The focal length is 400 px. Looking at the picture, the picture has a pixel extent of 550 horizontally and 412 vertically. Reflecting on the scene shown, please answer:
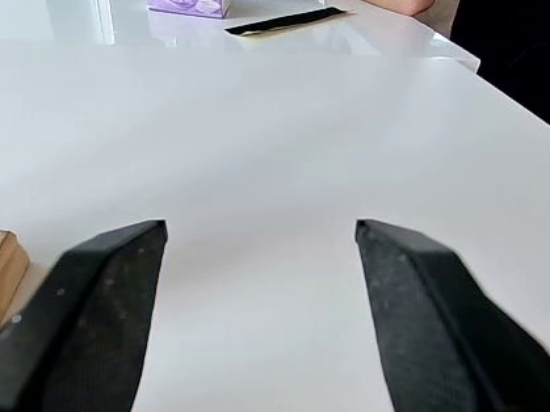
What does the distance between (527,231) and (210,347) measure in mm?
240

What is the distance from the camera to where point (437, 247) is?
0.078 meters

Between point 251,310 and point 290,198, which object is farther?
point 290,198

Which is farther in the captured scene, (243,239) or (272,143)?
(272,143)

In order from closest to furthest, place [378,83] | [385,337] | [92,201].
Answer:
[385,337] < [92,201] < [378,83]

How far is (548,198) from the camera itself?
1.064 ft

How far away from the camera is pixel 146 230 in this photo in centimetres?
9.2

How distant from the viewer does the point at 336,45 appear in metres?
0.581

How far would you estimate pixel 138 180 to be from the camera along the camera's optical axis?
29.3 centimetres

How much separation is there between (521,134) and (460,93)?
0.323 feet

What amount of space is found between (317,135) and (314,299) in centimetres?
18.7

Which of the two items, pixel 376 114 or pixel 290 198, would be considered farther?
pixel 376 114

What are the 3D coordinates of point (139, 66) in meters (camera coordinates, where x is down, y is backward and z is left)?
(-0.158, -0.453, 0.153)

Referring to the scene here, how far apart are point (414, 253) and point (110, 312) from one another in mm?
57

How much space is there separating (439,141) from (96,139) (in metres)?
0.310

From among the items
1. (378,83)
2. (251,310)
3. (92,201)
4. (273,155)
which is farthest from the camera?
(378,83)

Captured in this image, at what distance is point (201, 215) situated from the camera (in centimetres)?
27.1

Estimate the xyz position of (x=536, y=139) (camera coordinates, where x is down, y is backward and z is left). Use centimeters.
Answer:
(-6.7, -40.4, -26.5)

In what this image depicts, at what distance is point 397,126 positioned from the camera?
1.304ft

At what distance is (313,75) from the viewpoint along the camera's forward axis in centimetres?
48.2

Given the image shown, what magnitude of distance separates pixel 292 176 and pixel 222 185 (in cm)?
5.6

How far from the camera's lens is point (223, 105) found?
0.398 metres

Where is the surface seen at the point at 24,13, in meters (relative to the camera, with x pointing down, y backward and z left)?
(-0.264, -0.550, 0.344)
